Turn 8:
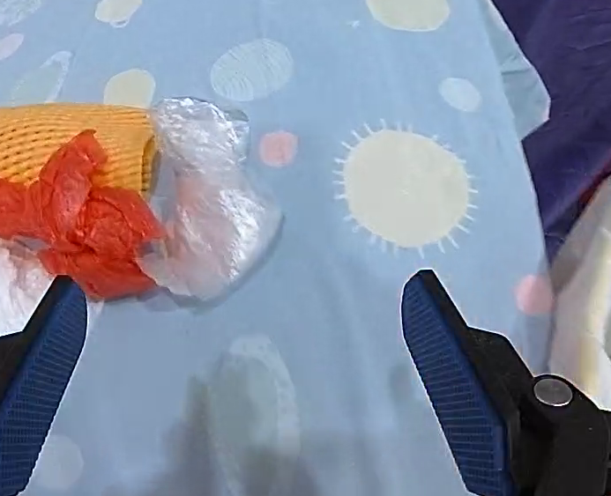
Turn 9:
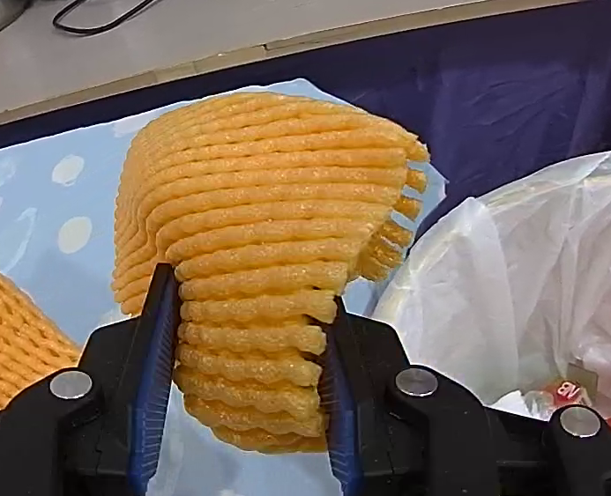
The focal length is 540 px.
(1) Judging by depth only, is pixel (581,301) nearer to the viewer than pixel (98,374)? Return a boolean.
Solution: false
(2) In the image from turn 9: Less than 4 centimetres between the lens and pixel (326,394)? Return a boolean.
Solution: false
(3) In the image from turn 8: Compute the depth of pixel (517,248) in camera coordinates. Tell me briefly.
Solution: Roughly 23.0 centimetres from the viewpoint.
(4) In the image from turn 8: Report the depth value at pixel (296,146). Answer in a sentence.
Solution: The camera is 25.7 centimetres from pixel (296,146).
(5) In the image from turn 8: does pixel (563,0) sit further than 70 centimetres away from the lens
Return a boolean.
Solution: false
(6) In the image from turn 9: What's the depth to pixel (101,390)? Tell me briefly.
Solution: About 7.8 centimetres from the camera.
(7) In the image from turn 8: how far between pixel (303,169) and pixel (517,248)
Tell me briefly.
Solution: Approximately 10.4 centimetres.
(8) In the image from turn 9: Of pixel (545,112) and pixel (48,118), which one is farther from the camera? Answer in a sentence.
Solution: The farther one is pixel (545,112).
